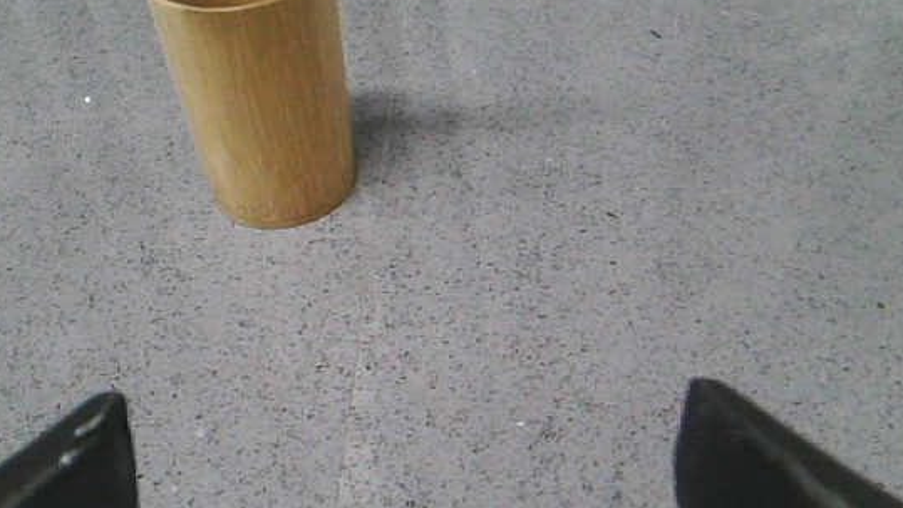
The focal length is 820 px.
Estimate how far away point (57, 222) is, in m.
0.440
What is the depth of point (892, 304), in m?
0.377
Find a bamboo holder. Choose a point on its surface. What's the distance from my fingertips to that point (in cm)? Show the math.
Where the fingertips would meet: pixel (424, 448), depth ~ 11.7 cm
Bamboo holder: pixel (250, 41), depth ~ 34.5 cm
Forward = object depth - fingertip depth = 34.5 - 11.7 = 22.8 cm
Right of the fingertips ~ -6.7 cm
Down from the fingertips ~ -10.7 cm
Straight-line distance = sqrt(forward**2 + right**2 + down**2) = sqrt(22.8**2 + (-6.7)**2 + (-10.7)**2) = 26.1 cm
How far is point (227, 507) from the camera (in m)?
0.323
